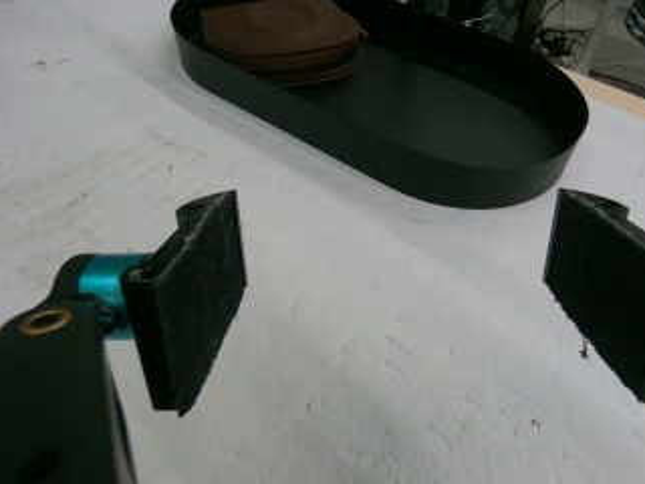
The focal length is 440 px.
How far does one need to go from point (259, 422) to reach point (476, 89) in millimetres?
272

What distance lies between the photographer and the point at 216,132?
0.891ft

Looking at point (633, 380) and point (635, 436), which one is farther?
point (635, 436)

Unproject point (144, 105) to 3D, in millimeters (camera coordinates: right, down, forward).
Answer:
(-112, -86, 287)

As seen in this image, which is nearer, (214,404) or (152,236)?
(214,404)

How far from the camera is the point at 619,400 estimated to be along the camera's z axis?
0.538 ft

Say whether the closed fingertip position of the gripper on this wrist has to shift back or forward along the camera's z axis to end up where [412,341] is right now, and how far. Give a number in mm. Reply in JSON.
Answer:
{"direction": "forward", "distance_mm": 69}

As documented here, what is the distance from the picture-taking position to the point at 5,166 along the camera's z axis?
0.247 m

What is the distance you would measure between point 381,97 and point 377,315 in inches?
6.90

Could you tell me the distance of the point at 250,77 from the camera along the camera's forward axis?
0.261m

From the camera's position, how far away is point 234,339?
0.181 m

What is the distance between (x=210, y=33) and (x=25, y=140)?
0.420 ft

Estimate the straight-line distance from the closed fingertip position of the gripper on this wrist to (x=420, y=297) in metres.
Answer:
0.090

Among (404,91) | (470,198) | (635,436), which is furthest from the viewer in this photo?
(404,91)

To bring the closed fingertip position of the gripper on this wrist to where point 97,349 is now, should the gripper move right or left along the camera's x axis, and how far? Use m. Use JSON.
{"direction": "left", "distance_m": 0.050}

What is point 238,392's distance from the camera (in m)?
0.167

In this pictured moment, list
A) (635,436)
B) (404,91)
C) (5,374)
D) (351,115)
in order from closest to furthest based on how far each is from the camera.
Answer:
(5,374), (635,436), (351,115), (404,91)

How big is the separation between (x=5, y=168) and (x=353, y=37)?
0.728 feet

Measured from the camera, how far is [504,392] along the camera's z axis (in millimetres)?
166

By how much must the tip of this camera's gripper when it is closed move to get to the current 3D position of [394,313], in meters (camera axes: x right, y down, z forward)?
(0.013, 0.025, 0.079)

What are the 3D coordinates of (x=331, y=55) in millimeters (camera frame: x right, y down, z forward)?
(7, -126, 297)

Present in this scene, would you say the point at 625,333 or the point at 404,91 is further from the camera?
the point at 404,91

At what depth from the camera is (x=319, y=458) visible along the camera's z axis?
15.1 cm

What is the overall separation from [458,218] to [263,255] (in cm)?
10.3

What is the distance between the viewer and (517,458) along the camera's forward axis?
15.0cm

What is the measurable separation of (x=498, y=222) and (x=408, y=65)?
6.57 inches

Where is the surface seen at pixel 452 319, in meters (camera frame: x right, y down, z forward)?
(0.057, 0.034, 0.188)
